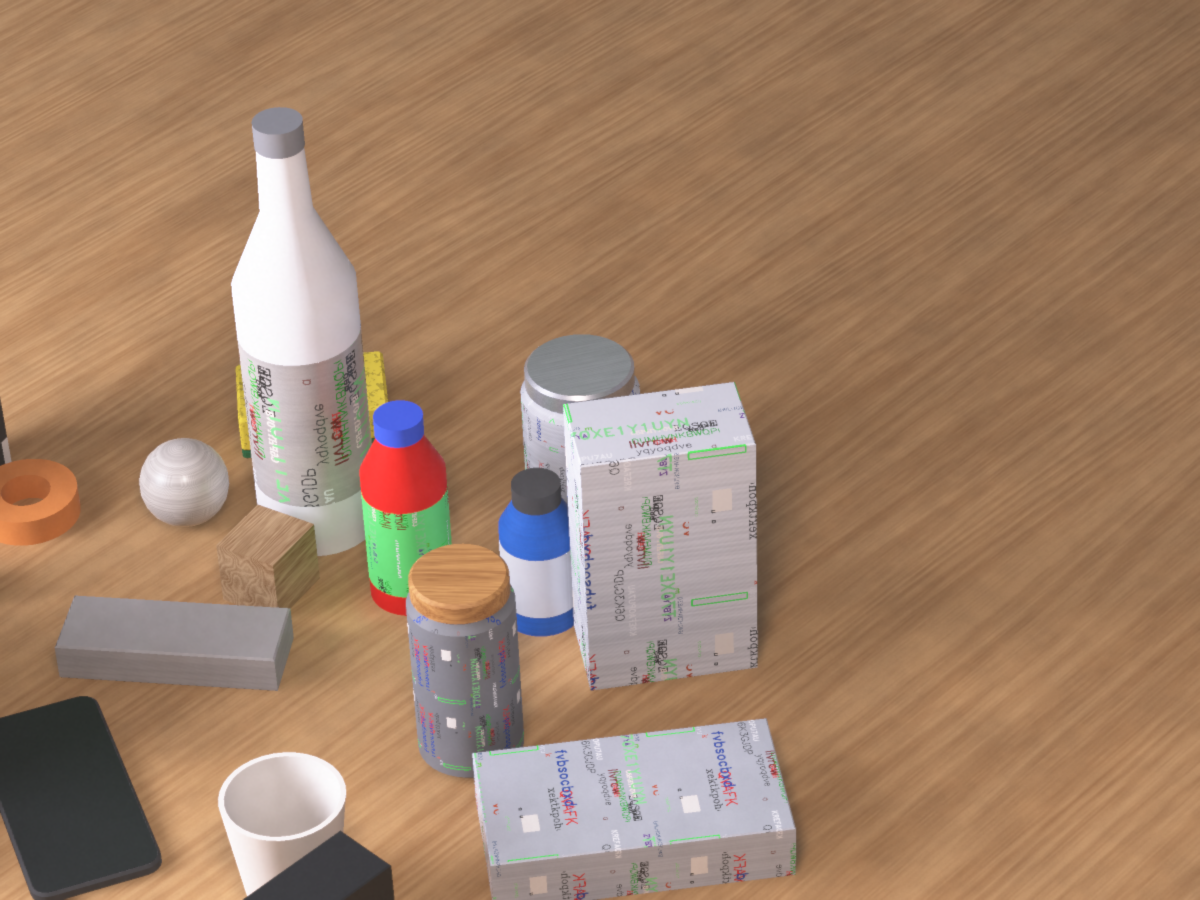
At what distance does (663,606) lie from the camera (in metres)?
2.085

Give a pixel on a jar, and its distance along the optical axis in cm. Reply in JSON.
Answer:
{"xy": [464, 656], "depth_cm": 199.4}

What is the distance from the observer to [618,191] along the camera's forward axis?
254.2 cm

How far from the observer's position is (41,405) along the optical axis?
2.362 m

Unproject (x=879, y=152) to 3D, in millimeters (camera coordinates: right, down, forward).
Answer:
(204, -217, 2571)

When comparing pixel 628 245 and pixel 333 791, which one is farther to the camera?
pixel 628 245

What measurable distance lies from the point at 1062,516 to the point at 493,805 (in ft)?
1.505

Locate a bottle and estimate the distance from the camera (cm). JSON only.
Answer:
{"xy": [538, 552], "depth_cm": 211.7}

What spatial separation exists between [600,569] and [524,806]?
15.7cm

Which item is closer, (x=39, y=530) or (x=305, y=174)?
(x=305, y=174)

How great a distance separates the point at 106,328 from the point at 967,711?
69.5 cm

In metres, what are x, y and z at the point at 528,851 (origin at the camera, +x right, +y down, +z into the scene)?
(-0.040, 0.223, 1.957)

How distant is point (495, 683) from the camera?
2.015 m

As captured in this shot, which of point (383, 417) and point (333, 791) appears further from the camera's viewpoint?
point (383, 417)

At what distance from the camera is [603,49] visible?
2697mm

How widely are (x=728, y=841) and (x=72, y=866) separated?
0.374 m

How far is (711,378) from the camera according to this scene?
7.745 ft

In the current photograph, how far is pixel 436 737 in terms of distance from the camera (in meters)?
2.040

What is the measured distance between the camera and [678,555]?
2063 mm
